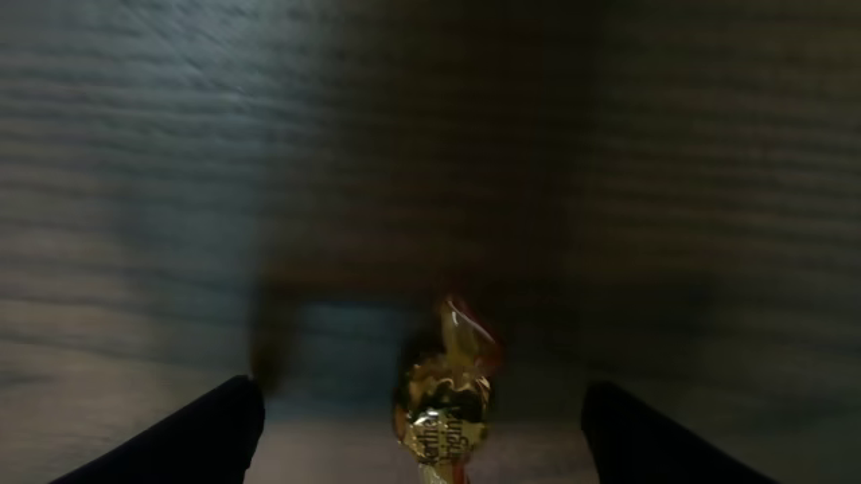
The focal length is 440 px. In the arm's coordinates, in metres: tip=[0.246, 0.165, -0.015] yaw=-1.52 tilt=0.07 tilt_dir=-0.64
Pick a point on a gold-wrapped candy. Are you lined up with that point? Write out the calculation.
Gold-wrapped candy: at (444, 412)
Going straight down, the gripper lands at: (429, 381)
Error right in the image: about 0.002 m
Error up in the image: about 0.003 m
Image right, in the arm's axes = (cos(yaw), sin(yaw)) = (cos(-1.52), sin(-1.52)) = (0.051, -0.999)
Image up, in the arm's axes = (-sin(yaw), cos(yaw)) = (0.999, 0.051)
Move = error right * image right + error up * image up = 0.002 * (0.051, -0.999) + 0.003 * (0.999, 0.051) = (0.003, -0.002) m
New position = tip + move = (0.246, 0.165) + (0.003, -0.002) = (0.249, 0.163) m
Distance to move = sqrt(0.003^2 + (-0.002)^2) = 0.004 m
Lined up (within 0.02 m)? 0.004 < 0.02, so yes
